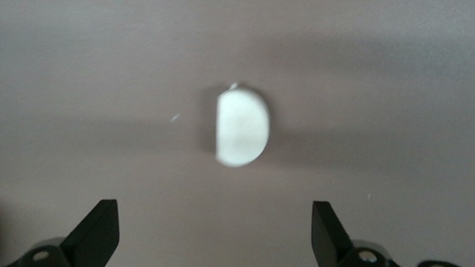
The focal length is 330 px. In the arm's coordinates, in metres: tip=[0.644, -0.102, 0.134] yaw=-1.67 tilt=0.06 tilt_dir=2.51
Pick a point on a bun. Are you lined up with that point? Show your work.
Bun: at (241, 125)
Going straight down, the gripper lands at: (227, 150)
Offset right in the picture ≈ 0.013 m
Offset up in the picture ≈ 0.021 m
Picture right, in the arm's axes = (cos(yaw), sin(yaw)) = (cos(-1.67), sin(-1.67)) = (-0.099, -0.995)
Picture up, in the arm's axes = (-sin(yaw), cos(yaw)) = (0.995, -0.099)
Move = offset right * picture right + offset up * picture up = 0.013 * (-0.099, -0.995) + 0.021 * (0.995, -0.099) = (0.020, -0.015) m
Target = tip + move = (0.644, -0.102) + (0.020, -0.015) = (0.664, -0.117) m
Distance to move = sqrt(0.020^2 + (-0.015)^2) = 0.025 m
Lined up (within 0.02 m)? 0.025 >= 0.02, so no
